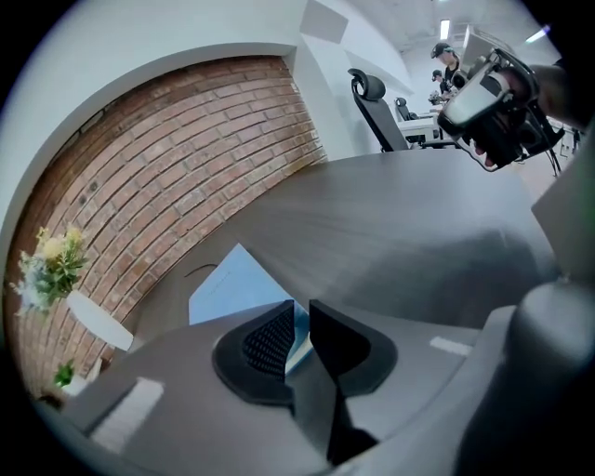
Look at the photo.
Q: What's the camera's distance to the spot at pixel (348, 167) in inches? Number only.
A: 17.1
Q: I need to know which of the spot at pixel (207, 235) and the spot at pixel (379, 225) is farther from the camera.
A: spot at pixel (207, 235)
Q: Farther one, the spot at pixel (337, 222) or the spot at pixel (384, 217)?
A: spot at pixel (337, 222)
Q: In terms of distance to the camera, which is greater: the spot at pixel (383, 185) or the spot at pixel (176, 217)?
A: spot at pixel (176, 217)
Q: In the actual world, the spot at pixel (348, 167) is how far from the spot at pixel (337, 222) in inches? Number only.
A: 12.1
